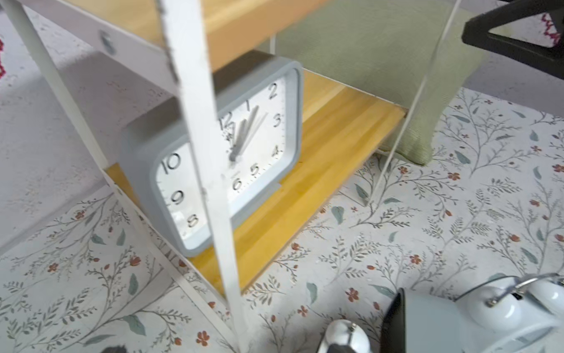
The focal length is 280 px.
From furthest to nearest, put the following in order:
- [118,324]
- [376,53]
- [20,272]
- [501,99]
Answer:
[501,99]
[376,53]
[20,272]
[118,324]

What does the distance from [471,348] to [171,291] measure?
34.1 centimetres

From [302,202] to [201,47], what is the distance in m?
0.19

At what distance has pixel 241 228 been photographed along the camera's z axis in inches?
9.26

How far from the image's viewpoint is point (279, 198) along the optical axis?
10.21 inches

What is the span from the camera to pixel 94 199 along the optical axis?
0.44 metres

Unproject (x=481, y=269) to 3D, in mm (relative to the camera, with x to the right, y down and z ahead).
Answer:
(258, 118, 414)

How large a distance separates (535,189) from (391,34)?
32.4cm

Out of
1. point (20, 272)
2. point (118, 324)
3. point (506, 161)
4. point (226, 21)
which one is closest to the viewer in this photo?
point (226, 21)

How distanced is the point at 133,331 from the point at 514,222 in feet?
1.82

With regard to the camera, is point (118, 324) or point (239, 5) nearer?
point (239, 5)

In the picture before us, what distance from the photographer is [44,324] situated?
1.017 ft

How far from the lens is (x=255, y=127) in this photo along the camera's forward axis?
0.687 feet

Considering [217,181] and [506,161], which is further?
[506,161]

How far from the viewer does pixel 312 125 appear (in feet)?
1.08

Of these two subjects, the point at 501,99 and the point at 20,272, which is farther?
the point at 501,99

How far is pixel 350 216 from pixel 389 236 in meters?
0.06

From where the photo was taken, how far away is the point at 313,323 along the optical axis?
0.34 meters

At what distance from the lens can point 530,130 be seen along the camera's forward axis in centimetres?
61.2

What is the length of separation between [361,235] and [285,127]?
256 mm

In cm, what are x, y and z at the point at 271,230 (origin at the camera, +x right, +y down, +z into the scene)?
(-1.1, 4.3, 23.6)

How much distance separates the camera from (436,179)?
0.52 metres

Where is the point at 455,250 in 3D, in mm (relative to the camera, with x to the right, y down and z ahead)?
(234, 99, 430)
